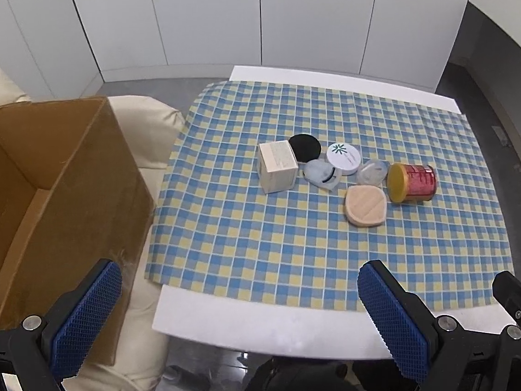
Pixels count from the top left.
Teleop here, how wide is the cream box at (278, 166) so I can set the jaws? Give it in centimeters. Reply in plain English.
The cream box at (278, 166) measures 5.3 centimeters across.
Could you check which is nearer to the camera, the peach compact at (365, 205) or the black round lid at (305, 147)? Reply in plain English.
Looking at the peach compact at (365, 205) and the black round lid at (305, 147), what sits nearer the lens is the peach compact.
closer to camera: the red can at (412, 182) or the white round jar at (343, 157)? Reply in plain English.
In this photo, of the red can at (412, 182) and the white round jar at (343, 157), the one closer to the camera is the red can.
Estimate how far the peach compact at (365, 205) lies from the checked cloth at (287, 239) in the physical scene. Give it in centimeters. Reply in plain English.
The direct distance between the checked cloth at (287, 239) and the peach compact at (365, 205) works out to 12.0 centimeters.
